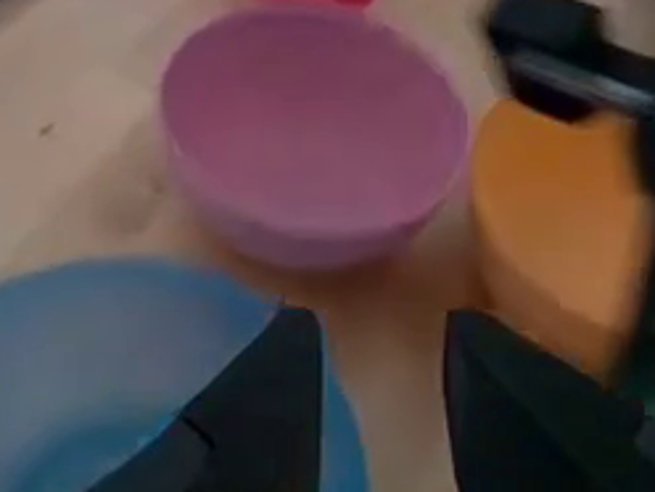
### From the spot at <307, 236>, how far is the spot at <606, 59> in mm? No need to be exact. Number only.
152

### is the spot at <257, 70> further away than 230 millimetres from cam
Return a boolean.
True

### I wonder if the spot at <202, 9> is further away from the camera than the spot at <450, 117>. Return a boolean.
True

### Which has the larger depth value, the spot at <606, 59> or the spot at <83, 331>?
spot at <83, 331>

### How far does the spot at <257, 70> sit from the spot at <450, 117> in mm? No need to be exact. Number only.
103

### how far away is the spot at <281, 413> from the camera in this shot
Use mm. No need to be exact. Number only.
77

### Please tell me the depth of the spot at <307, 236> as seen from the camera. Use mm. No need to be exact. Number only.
361

